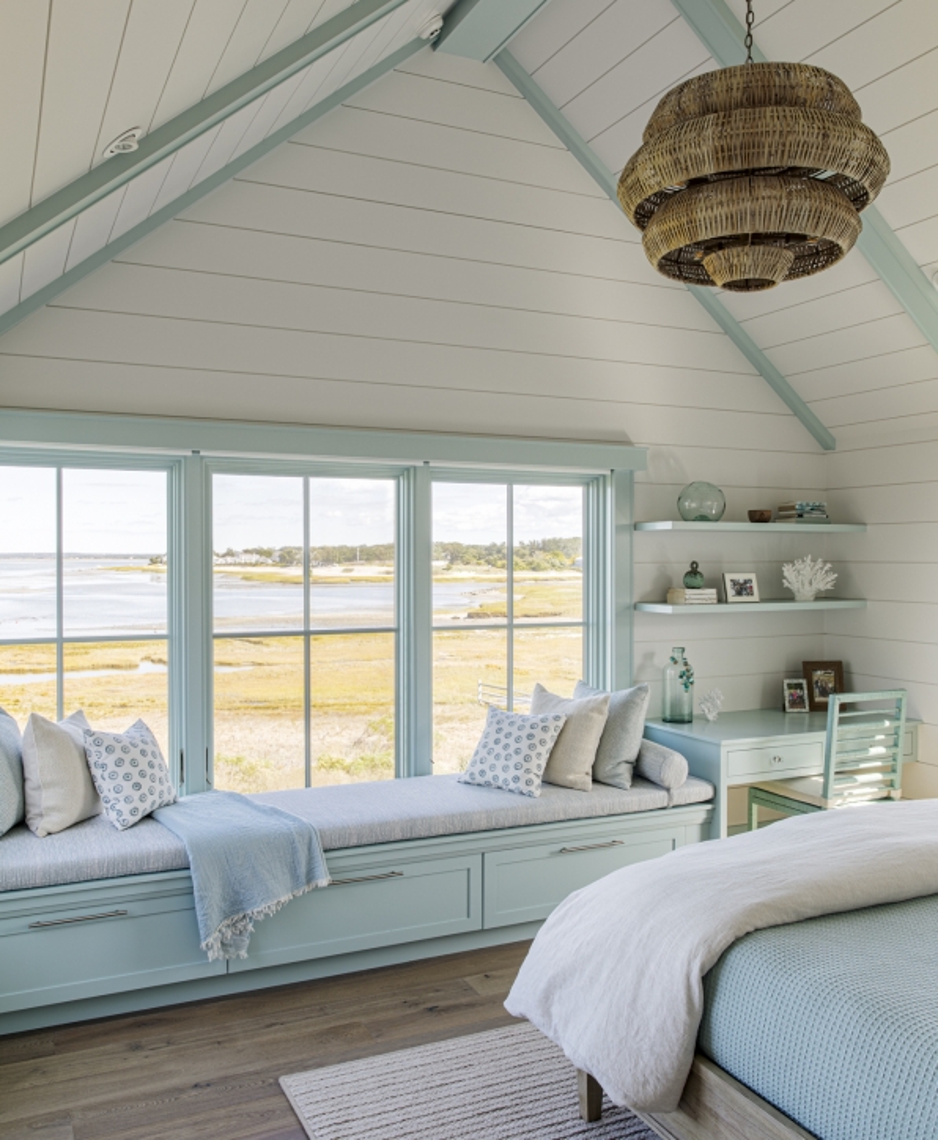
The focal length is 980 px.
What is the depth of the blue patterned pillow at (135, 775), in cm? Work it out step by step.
Edges: (88, 729), (123, 830)
Actual size ~ 34.1 cm
Size in pixels = sqrt((123 - 88)**2 + (830 - 729)**2) = 107 px
Depth = focal length * actual size / size in pixels = 980 * 34.1 / 107 = 312.3 cm
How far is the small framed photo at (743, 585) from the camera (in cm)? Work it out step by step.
Edges: (724, 587), (758, 587)
Actual size ~ 15.5 cm
Size in pixels = 758 - 724 = 34 px
Depth = focal length * actual size / size in pixels = 980 * 15.5 / 34 = 446.8 cm
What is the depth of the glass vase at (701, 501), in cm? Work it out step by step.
Edges: (677, 502), (726, 502)
Actual size ~ 21.5 cm
Size in pixels = 726 - 677 = 49 px
Depth = focal length * actual size / size in pixels = 980 * 21.5 / 49 = 430.0 cm
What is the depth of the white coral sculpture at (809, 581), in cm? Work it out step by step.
Edges: (782, 578), (837, 578)
Actual size ~ 25.4 cm
Size in pixels = 837 - 782 = 55 px
Depth = focal length * actual size / size in pixels = 980 * 25.4 / 55 = 452.6 cm
